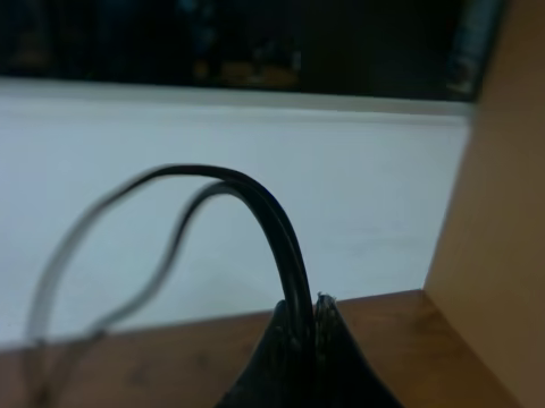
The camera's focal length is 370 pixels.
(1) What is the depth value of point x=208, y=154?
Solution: 50.5 centimeters
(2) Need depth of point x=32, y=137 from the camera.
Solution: 44.3 centimeters
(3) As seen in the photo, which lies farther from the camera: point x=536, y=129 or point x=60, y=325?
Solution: point x=60, y=325
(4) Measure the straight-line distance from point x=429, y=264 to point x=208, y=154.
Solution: 49.2 centimeters
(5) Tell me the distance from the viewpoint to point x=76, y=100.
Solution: 44.2 centimeters
